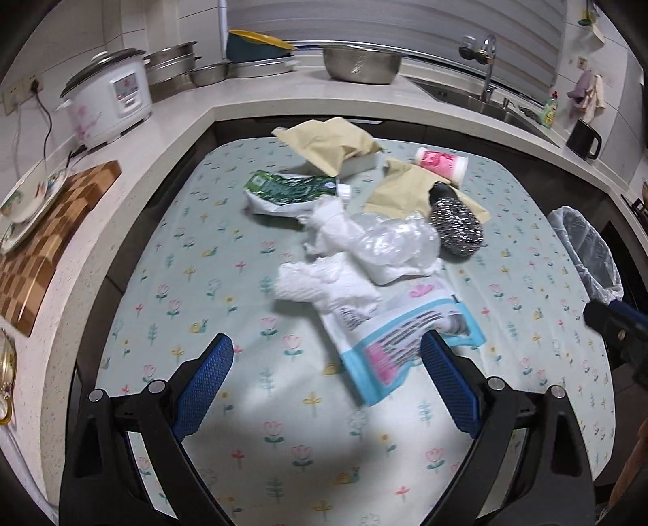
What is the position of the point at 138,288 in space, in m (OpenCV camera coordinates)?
(-0.227, 0.031, 0.241)

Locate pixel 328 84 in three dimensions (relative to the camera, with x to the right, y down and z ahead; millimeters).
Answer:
(9, -479, 544)

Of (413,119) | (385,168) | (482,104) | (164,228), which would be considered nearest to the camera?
(164,228)

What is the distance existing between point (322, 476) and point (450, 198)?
1.041 ft

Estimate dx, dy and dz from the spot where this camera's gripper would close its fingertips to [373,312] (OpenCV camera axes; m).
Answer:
(0.042, 0.008, 0.078)

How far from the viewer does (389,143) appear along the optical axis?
17.87 inches

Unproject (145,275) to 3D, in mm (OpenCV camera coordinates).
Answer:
(-225, 16, 254)

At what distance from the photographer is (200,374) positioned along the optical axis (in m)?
0.080

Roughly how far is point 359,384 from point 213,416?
0.125 meters

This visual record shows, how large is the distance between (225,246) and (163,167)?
19.2 cm

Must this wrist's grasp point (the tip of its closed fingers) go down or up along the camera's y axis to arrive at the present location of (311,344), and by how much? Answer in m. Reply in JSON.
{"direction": "down", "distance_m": 0.037}

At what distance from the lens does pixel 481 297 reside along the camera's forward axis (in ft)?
0.779

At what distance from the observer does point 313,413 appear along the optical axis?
173 mm

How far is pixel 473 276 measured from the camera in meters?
0.255

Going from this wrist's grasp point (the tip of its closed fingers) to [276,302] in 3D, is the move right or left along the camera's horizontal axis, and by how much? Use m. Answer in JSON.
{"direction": "left", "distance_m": 0.047}

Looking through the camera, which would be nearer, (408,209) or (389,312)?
(389,312)

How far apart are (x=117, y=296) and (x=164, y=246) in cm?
9.7

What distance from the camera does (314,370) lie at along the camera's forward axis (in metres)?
0.196

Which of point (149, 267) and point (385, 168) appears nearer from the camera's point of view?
point (149, 267)

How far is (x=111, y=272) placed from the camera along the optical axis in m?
0.230

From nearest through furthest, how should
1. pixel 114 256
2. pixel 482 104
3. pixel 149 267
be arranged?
pixel 114 256
pixel 149 267
pixel 482 104

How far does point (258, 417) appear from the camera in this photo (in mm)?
169

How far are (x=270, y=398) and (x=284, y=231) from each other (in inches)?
7.46

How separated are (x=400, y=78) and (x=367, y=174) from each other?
2.191ft

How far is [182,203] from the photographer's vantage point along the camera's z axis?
0.340 metres

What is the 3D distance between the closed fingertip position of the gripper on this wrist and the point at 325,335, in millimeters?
91

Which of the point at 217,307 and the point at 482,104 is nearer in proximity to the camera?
the point at 217,307
